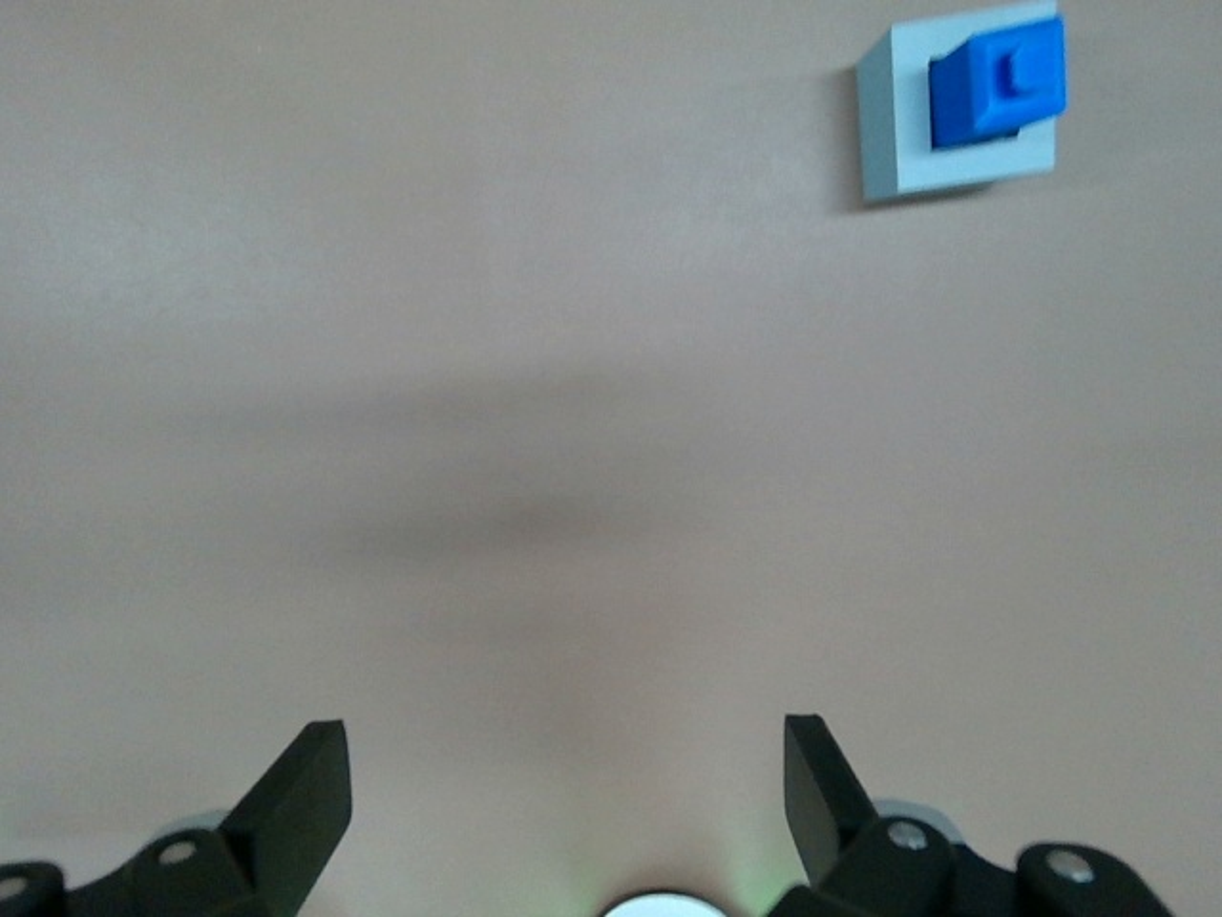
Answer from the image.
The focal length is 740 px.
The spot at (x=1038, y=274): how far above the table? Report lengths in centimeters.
about 0.0 cm
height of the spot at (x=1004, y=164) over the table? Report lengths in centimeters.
about 7.5 cm
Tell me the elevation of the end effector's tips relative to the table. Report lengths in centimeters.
about 41.5 cm
